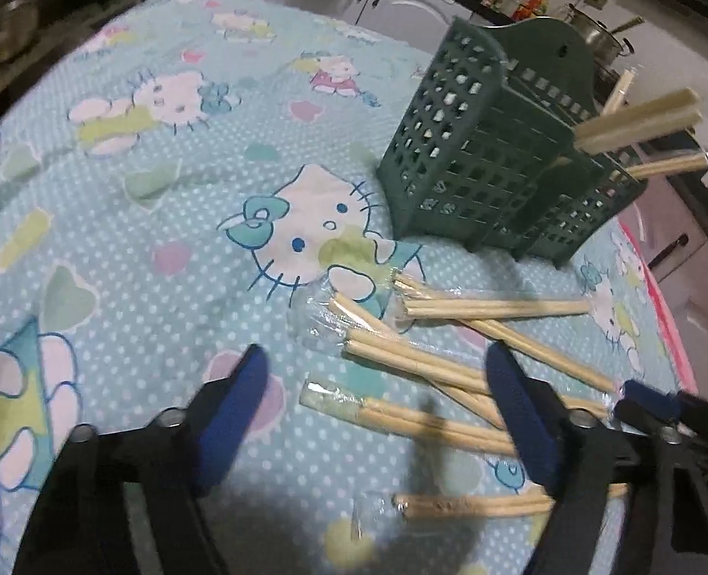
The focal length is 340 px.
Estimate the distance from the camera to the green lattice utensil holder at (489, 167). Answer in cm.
16.5 centimetres

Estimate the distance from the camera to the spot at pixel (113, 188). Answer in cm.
13.8 centimetres

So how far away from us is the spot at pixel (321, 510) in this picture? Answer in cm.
10.4 centimetres

